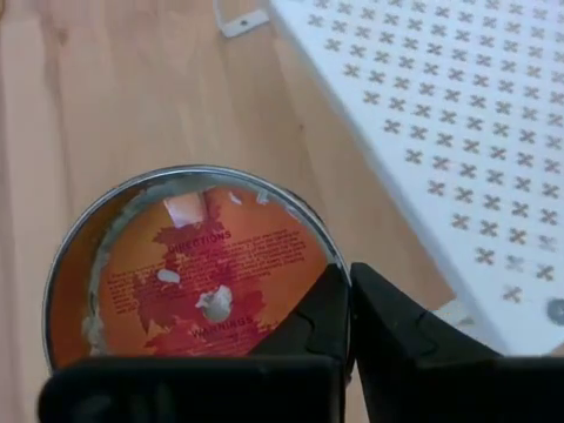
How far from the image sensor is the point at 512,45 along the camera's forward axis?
0.16 metres

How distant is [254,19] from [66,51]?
0.554ft

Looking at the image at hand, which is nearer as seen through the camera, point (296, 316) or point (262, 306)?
point (296, 316)

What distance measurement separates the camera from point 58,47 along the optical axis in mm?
349

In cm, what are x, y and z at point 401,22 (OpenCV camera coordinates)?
(5.4, -8.6, 16.8)

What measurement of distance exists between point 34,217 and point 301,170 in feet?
0.68

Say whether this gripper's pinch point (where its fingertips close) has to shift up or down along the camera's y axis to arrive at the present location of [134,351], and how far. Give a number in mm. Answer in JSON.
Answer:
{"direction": "down", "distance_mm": 19}

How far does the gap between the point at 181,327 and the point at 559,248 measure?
135mm

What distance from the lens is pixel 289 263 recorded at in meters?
0.11

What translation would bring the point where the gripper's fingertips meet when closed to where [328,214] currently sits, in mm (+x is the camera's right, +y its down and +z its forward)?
(18, -17, 179)

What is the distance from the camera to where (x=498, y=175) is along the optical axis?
14.4cm

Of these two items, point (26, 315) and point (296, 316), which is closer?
point (296, 316)

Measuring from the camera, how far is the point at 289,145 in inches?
12.06

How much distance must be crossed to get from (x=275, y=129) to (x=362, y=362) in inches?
9.80

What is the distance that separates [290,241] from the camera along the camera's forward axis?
106 mm

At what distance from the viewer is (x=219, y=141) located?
1.021ft

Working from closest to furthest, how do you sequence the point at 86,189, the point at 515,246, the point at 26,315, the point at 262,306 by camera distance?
the point at 262,306 < the point at 515,246 < the point at 26,315 < the point at 86,189

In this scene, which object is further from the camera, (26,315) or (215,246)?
(26,315)

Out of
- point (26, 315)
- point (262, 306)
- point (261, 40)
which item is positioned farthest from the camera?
point (261, 40)

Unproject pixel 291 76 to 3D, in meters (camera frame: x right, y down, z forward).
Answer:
(0.009, -0.115, 0.325)

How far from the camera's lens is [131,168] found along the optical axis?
30.9 cm

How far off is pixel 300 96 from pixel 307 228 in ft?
0.78

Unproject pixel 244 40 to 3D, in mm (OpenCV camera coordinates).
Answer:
(-32, -152, 339)

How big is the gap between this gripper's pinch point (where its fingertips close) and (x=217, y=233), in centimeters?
3.8

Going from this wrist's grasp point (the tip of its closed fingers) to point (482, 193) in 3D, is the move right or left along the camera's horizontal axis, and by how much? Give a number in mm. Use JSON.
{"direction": "right", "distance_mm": 60}

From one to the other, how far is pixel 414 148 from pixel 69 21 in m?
0.35

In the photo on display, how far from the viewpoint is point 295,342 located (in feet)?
0.20
